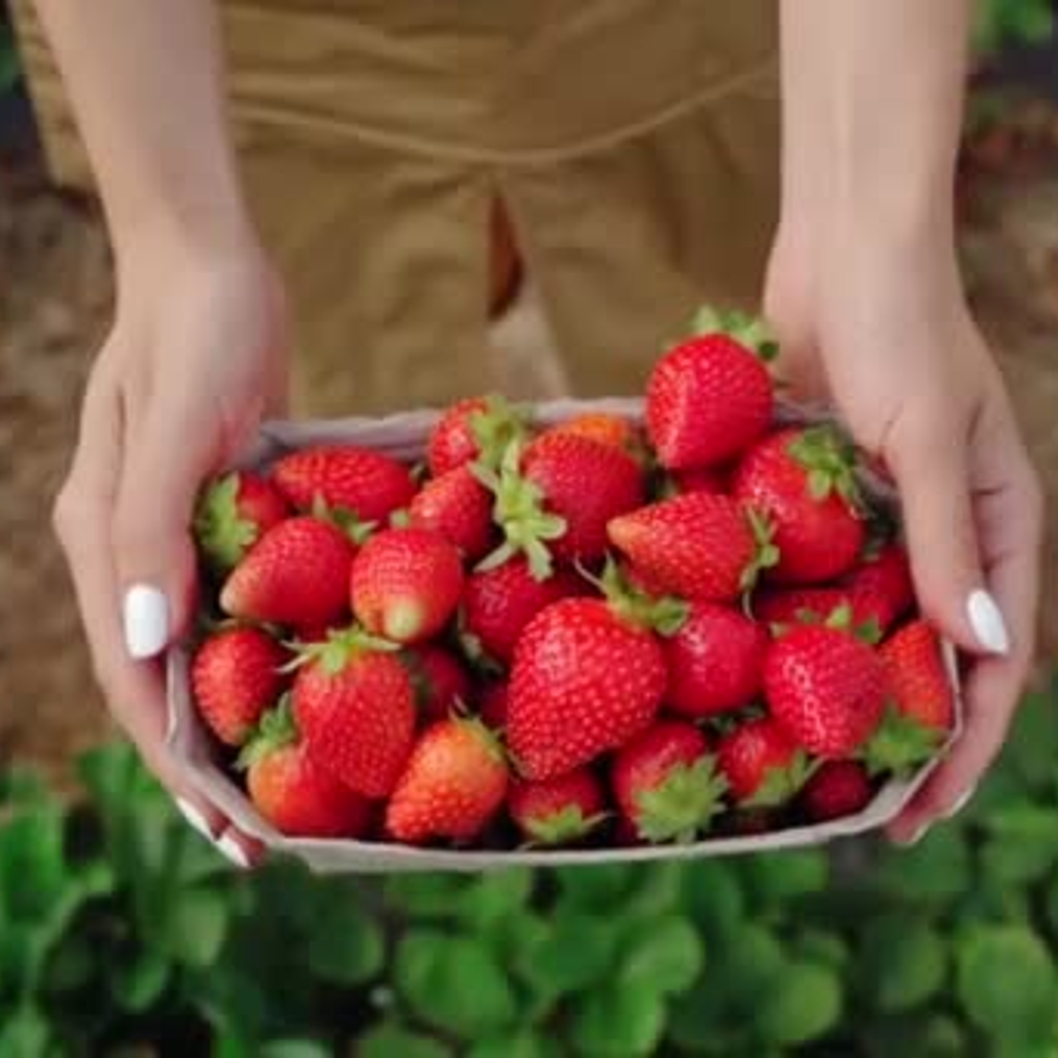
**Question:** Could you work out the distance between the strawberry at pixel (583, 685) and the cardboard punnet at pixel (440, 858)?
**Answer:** 5.8 centimetres

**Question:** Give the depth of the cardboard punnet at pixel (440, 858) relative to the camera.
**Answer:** 82.9 centimetres

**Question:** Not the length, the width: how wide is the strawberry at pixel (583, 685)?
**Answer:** 3.9 centimetres

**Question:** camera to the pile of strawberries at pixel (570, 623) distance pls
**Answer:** 83.4 centimetres

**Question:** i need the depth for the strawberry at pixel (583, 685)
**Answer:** 82.4 centimetres

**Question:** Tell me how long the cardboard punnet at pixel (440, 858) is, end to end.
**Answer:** 20.4 centimetres

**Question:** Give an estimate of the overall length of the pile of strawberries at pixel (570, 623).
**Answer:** 19.1 centimetres

